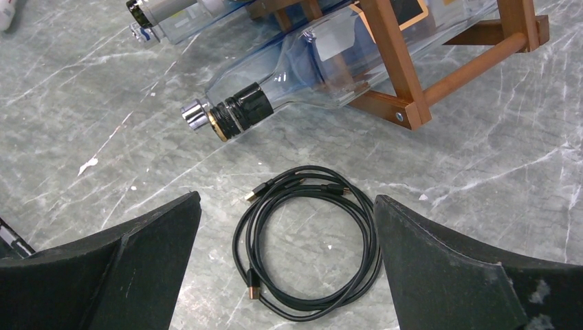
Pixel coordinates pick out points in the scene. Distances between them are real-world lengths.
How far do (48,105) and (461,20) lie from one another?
0.562m

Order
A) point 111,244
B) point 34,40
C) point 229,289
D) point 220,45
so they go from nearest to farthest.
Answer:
point 111,244 < point 229,289 < point 220,45 < point 34,40

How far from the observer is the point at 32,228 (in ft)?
1.282

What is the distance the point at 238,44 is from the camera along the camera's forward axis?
45.1cm

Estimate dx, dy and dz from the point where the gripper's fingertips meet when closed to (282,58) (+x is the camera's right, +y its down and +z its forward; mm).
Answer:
(-6, -103, 89)

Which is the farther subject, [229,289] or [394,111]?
[229,289]

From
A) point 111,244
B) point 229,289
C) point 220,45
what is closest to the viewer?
point 111,244

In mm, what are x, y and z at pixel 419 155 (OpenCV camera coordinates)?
(150, -10, 363)

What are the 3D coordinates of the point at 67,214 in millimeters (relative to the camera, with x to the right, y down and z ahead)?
(-304, 67, 392)

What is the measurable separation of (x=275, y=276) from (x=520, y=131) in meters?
0.340

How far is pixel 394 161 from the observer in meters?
0.365

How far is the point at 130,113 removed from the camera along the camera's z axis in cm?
43.3

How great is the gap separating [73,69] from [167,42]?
0.525 feet

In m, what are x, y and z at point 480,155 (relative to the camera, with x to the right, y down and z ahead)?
(0.220, -0.009, 0.355)

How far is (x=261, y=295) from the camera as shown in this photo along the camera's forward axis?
326 millimetres

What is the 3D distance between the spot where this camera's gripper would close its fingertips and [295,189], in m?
0.208

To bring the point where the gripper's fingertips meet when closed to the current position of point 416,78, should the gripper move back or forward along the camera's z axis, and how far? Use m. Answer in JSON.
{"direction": "forward", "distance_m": 0.050}

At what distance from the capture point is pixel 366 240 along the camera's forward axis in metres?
0.327

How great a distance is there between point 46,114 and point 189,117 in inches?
11.84

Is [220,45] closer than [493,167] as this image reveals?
No

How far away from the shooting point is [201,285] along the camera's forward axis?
0.342 metres

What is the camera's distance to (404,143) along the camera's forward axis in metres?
0.370

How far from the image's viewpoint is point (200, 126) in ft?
1.067

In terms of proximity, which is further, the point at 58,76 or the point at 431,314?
the point at 58,76

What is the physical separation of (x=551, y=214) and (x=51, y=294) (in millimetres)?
425

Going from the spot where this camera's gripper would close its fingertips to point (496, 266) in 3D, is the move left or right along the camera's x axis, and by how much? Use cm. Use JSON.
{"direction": "right", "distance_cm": 4.6}

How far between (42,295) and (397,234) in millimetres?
105
